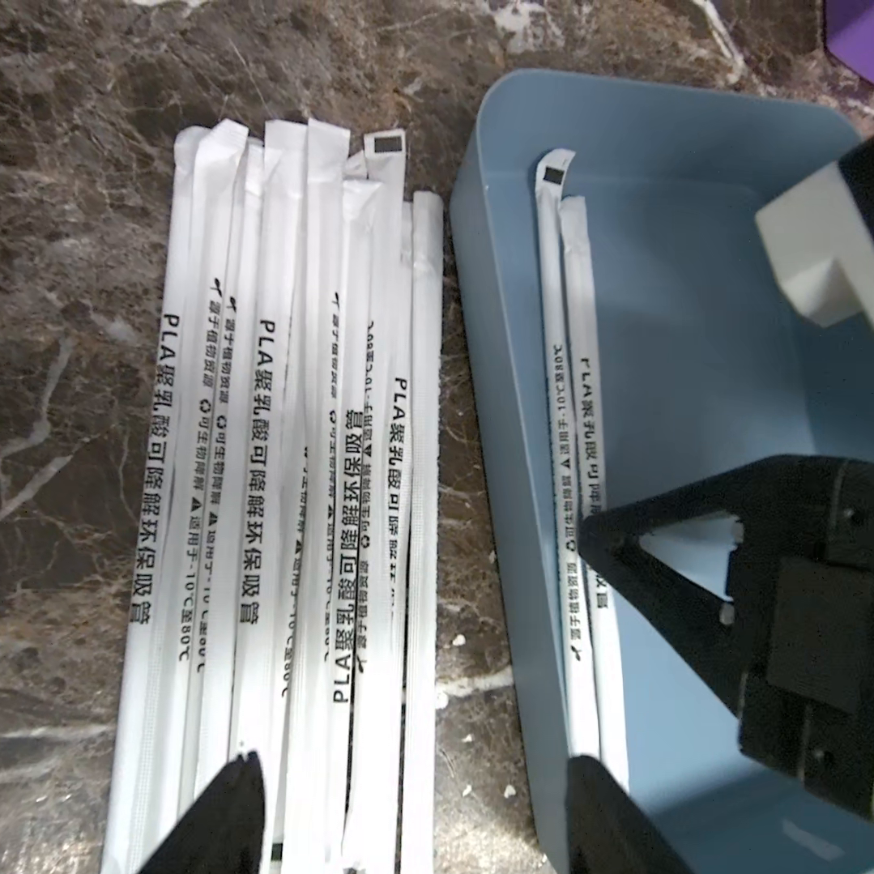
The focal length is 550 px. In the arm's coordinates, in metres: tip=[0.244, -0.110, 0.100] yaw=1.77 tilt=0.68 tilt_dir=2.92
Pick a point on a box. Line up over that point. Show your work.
Box: pixel (733, 338)
Going straight down, the gripper lands at: (321, 678)
Error right in the picture ≈ 0.183 m
Error up in the picture ≈ 0.125 m
Picture right, in the arm's axes = (cos(yaw), sin(yaw)) = (cos(1.77), sin(1.77)) = (-0.198, 0.980)
Picture up, in the arm's axes = (-sin(yaw), cos(yaw)) = (-0.980, -0.198)
Move = error right × picture right + error up × picture up = 0.183 × (-0.198, 0.980) + 0.125 × (-0.980, -0.198) = (-0.159, 0.155) m
Target = tip + move = (0.244, -0.110) + (-0.159, 0.155) = (0.085, 0.045) m
Length of the move = √((-0.159)² + 0.155²) = 0.222 m
Lined up before moving (within 0.02 m)? 0.222 ≥ 0.02, so no
